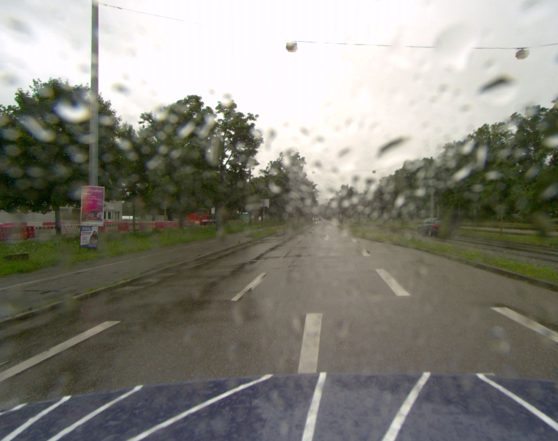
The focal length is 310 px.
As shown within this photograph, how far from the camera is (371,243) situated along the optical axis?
17475mm

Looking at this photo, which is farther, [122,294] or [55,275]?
[55,275]

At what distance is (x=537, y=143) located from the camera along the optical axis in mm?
40212

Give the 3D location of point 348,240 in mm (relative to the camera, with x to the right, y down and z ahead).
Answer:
(4709, 1338, 19760)

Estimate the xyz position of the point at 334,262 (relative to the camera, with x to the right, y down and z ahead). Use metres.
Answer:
(2.10, 1.53, 11.00)

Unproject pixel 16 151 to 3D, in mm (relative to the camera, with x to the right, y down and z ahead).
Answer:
(-13627, -3653, 18608)

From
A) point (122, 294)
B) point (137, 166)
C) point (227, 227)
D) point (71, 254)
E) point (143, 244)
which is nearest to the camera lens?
point (122, 294)

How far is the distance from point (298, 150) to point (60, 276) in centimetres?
3769

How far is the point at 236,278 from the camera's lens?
916 centimetres

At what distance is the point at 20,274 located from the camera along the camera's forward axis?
32.7 ft

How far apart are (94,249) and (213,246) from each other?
5.87 metres

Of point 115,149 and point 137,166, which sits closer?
point 115,149

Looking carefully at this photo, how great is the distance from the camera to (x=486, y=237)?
21025 millimetres

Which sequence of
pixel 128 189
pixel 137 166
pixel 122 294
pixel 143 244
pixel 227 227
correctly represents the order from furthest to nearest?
pixel 227 227, pixel 128 189, pixel 137 166, pixel 143 244, pixel 122 294

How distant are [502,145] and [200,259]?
51.9 metres

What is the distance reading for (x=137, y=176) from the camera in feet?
95.1

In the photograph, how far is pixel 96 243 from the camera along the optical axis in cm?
1343

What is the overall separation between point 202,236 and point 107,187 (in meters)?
6.80

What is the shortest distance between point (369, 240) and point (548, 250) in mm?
9994

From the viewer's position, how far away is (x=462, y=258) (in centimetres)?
952

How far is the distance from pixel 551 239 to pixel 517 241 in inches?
78.7

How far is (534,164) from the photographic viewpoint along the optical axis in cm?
4152

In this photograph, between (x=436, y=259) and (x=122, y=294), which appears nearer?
(x=122, y=294)
